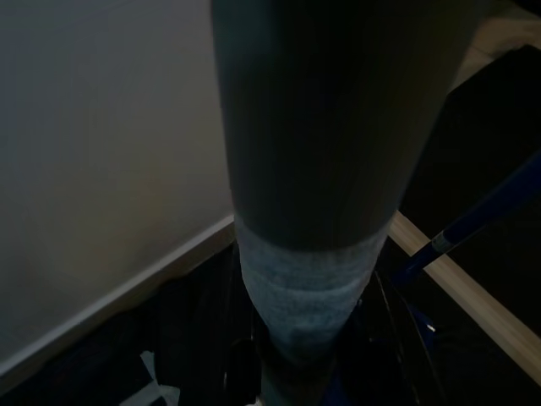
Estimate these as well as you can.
Q: I want the depth gap: how far behind the surface at (351, 92) is the surface at (338, 314) (cm)?
A: The difference in camera distance, the surface at (338, 314) minus the surface at (351, 92), is 2.5cm.
